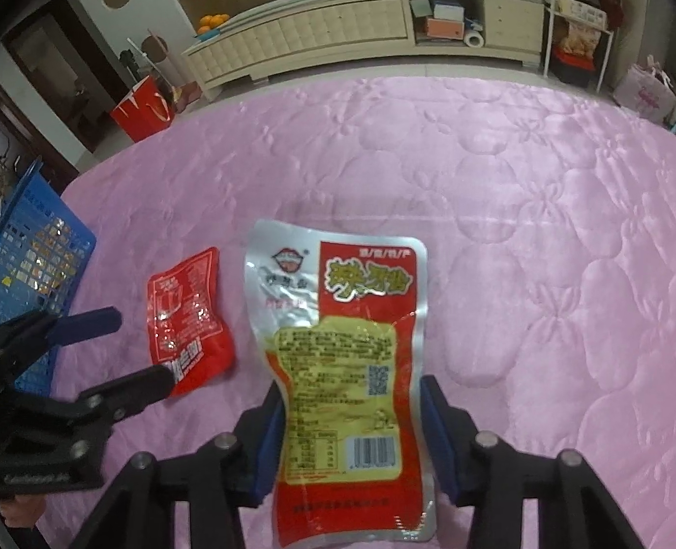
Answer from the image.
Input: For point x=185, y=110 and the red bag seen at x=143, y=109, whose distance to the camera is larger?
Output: point x=185, y=110
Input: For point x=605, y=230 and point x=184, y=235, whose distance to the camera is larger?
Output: point x=184, y=235
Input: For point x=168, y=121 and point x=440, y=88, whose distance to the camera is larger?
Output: point x=168, y=121
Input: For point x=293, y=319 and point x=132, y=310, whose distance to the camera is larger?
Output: point x=132, y=310
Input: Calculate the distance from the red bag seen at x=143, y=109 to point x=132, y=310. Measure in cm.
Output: 165.4
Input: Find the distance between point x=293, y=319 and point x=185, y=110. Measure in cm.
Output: 197.6
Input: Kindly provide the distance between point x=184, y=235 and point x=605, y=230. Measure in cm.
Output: 29.2
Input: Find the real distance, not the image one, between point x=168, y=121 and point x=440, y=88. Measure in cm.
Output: 182.6
